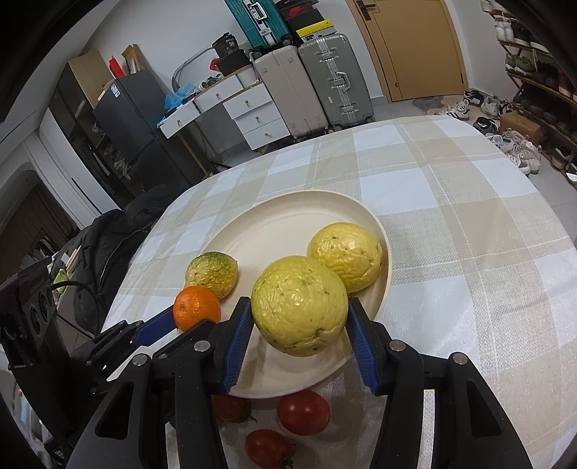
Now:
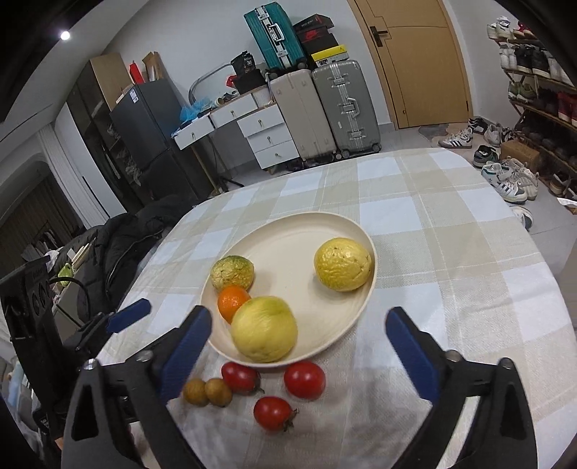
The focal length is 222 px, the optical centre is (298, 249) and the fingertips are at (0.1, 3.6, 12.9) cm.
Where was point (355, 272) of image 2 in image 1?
[363, 268]
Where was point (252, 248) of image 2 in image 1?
[235, 239]
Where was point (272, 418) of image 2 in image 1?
[266, 456]
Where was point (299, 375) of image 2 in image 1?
[296, 408]
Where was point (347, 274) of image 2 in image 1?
[352, 271]
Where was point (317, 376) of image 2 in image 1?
[319, 409]
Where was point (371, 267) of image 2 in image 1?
[384, 258]
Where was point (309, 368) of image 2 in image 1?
[309, 400]
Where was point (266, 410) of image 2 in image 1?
[259, 449]
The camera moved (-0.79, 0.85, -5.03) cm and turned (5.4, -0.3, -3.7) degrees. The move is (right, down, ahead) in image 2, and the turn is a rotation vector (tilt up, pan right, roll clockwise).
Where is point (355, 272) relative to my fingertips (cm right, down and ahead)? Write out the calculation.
Same point in image 1: (363, 268)
Lens distortion: small
Without the rotation = (363, 268) rotated by (-5.4, 0.3, 3.7) degrees = (363, 294)
Disparity in y = 294 - 272 = 22 px
Pixels from centre = 294 - 249 = 45 px
Depth = (focal length · move down - pixels from centre · move ahead) / disparity = (222 · 0.85 - 45 · (-5.03)) / 22 = (188.7 - (-226.35)) / 22 = 415.05 / 22 = 18.9 cm
Right of the camera ≈ 5.0 cm
Down from the camera ≈ 2.0 cm
Offset = (right, down, depth) - fingertips = (5.0, 2.0, 18.9) - (0.1, 3.6, 12.9) = (4.9, -1.6, 6.0) cm
Would the fingertips close on that exact spot? no
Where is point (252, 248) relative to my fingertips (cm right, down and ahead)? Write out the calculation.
Same point in image 1: (235, 239)
Lens distortion: small
Without the rotation = (235, 239) rotated by (-5.4, 0.3, 3.7) degrees = (236, 256)
Disparity in x = 236 - 252 = -16 px
Pixels from centre = 236 - 298 = -62 px
Depth = (focal length · move right - pixels from centre · move ahead) / disparity = (222 · (-0.79) - (-62) · (-5.03)) / (-16) = (-175.38 - 311.86) / (-16) = -487.24 / (-16) = 30.5 cm
Right of the camera = (x - centre x) · depth / focal length = (252 - 298) · 30.5 / 222 = -6.3 cm
Down from the camera = (y - centre y) · depth / focal length = (248 - 249) · 30.5 / 222 = -0.1 cm
Offset = (right, down, depth) - fingertips = (-6.3, -0.1, 30.5) - (0.1, 3.6, 12.9) = (-6.4, -3.7, 17.6) cm
Would the fingertips close on that exact spot? no
